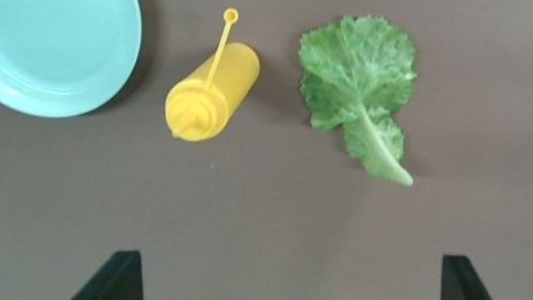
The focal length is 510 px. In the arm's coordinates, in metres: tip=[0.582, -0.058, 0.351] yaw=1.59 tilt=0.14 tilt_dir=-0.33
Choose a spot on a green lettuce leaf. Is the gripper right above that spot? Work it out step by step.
Green lettuce leaf: at (357, 61)
Going straight down, the gripper lands at: (331, 58)
Gap right in the image ≈ 0.025 m
Gap up in the image ≈ -0.003 m
Image right, in the arm's axes = (cos(yaw), sin(yaw)) = (cos(1.59), sin(1.59)) = (-0.019, 1.000)
Image up, in the arm's axes = (-sin(yaw), cos(yaw)) = (-1.000, -0.019)
Move = gap right × image right + gap up × image up = 0.025 × (-0.019, 1.000) + (-0.003) × (-1.000, -0.019) = (0.003, 0.025) m
Target = tip + move = (0.582, -0.058) + (0.003, 0.025) = (0.585, -0.033) m
Length of the move = √(0.003² + 0.025²) = 0.025 m
Lined up (within 0.02 m)? 0.025 ≥ 0.02, so no
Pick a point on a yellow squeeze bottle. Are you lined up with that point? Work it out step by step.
Yellow squeeze bottle: at (201, 103)
Going straight down, the gripper lands at: (331, 58)
Gap right in the image ≈ -0.088 m
Gap up in the image ≈ -0.007 m
Image right, in the arm's axes = (cos(yaw), sin(yaw)) = (cos(1.59), sin(1.59)) = (-0.019, 1.000)
Image up, in the arm's axes = (-sin(yaw), cos(yaw)) = (-1.000, -0.019)
Move = gap right × image right + gap up × image up = -0.088 × (-0.019, 1.000) + (-0.007) × (-1.000, -0.019) = (0.009, -0.088) m
Target = tip + move = (0.582, -0.058) + (0.009, -0.088) = (0.591, -0.146) m
Length of the move = √(0.009² + (-0.088)²) = 0.088 m
Lined up (within 0.02 m)? 0.088 ≥ 0.02, so no
